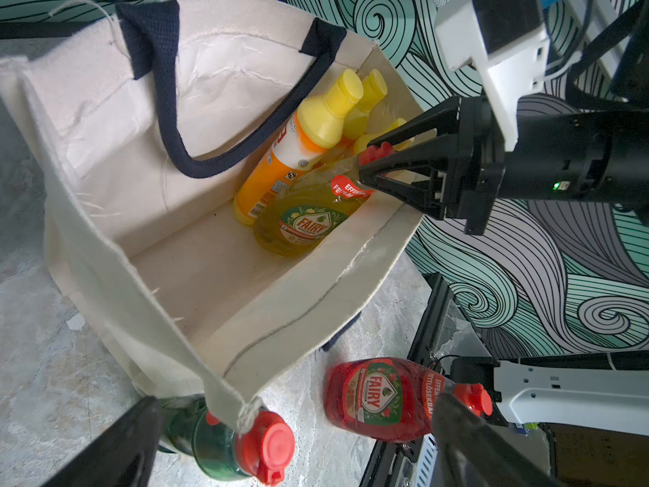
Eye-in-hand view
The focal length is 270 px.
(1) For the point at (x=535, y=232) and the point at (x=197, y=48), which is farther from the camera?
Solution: point at (x=535, y=232)
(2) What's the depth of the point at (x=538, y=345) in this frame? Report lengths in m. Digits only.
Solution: 0.723
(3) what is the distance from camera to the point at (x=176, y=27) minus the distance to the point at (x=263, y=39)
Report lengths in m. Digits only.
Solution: -0.078
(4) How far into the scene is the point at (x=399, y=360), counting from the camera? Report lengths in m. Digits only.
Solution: 0.366
